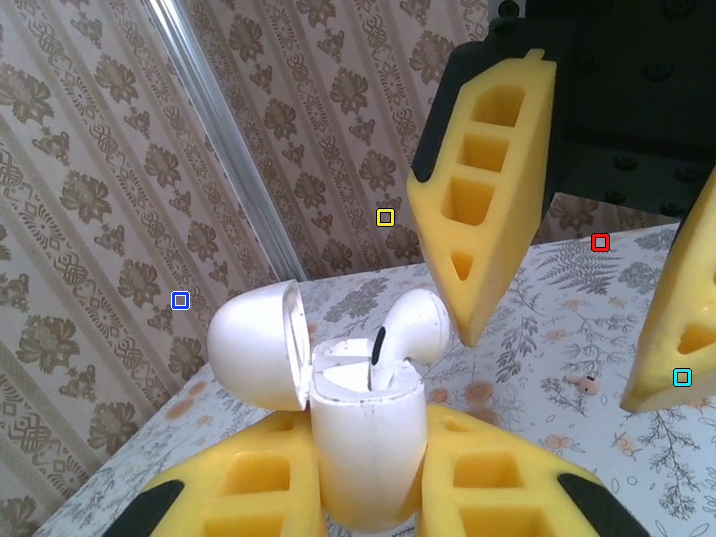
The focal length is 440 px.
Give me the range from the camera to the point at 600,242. approx. 0.576 m
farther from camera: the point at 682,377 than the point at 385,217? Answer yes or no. no
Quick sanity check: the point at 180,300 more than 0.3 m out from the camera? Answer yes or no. yes
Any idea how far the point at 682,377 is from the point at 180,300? approx. 0.700 m
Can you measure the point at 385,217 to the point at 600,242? approx. 0.345 m
